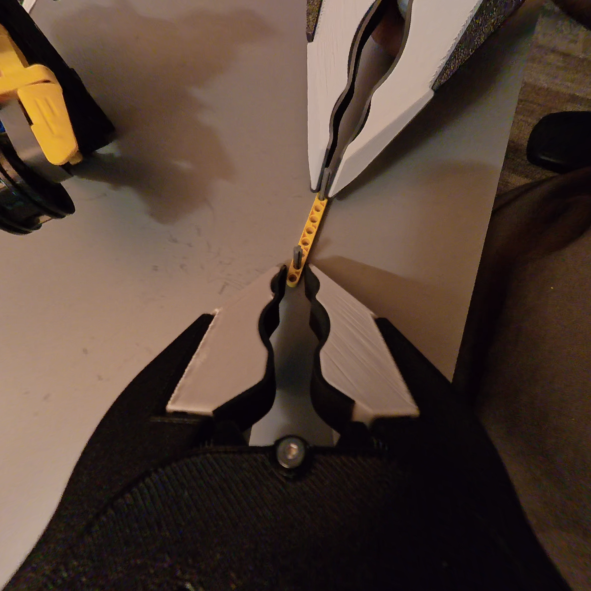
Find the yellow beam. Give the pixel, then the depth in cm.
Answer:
[311, 223], 15.6 cm

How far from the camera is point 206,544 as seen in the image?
0.133ft

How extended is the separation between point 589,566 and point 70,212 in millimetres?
258

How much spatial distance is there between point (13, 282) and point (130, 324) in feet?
0.261

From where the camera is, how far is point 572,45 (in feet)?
3.697

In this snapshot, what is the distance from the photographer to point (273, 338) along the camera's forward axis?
0.478 feet

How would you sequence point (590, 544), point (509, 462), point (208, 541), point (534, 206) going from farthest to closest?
1. point (534, 206)
2. point (509, 462)
3. point (590, 544)
4. point (208, 541)

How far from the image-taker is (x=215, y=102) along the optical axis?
0.183 metres

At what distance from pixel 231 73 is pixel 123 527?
256 mm

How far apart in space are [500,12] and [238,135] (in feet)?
0.474

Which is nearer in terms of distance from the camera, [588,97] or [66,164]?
[66,164]

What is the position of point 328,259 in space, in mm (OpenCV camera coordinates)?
(21, -23, 156)

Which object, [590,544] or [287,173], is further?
[287,173]

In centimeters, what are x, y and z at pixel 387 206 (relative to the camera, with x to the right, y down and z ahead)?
(6.1, -5.9, 16.5)

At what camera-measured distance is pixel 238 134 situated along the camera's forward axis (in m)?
0.177

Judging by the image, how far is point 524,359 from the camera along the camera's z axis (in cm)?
12.6

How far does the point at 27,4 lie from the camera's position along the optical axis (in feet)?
0.666

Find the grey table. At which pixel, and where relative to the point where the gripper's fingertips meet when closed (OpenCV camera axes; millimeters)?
[160, 287], offset (-83, 10, -1)

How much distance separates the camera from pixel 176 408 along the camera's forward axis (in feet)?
0.210
